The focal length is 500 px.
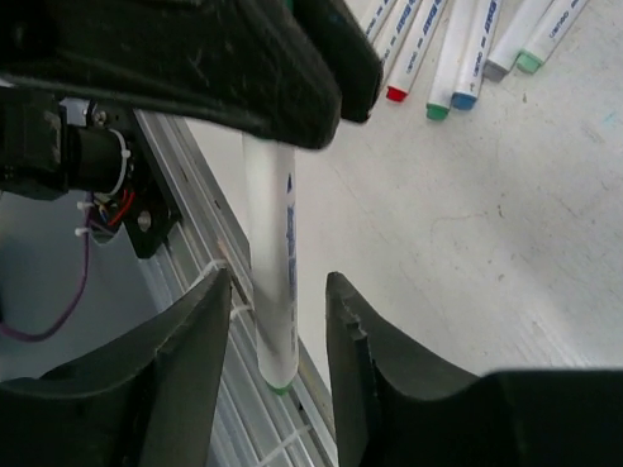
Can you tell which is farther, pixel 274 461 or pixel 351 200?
pixel 274 461

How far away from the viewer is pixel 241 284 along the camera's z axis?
1.278ft

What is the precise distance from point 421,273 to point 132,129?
33.9 centimetres

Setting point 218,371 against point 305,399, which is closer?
point 218,371

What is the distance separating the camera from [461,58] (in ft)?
0.855

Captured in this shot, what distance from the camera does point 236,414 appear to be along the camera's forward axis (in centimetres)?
38.1

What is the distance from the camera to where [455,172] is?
10.65 inches

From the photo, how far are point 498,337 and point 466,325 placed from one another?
0.056 feet

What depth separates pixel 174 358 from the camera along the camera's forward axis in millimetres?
86

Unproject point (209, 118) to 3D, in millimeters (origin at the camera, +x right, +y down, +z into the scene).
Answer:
(-22, -25, 106)

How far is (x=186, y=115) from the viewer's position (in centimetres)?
10.7

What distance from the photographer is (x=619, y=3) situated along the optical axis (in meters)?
0.222

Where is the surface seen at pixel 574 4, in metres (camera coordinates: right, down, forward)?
(0.121, -0.105, 0.227)

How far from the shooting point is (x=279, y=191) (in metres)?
0.126

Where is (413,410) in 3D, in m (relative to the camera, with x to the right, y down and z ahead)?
(0.009, 0.016, 0.045)

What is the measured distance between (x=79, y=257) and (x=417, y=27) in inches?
18.31

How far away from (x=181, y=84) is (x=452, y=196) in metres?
0.197

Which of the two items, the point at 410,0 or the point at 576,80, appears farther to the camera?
the point at 410,0

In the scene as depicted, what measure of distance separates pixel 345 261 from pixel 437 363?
235 mm

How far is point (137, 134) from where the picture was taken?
1.581ft

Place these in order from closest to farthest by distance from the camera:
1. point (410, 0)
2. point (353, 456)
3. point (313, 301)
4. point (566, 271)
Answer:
point (353, 456)
point (566, 271)
point (410, 0)
point (313, 301)

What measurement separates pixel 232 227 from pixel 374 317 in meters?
0.298

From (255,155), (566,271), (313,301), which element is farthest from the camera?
(313,301)
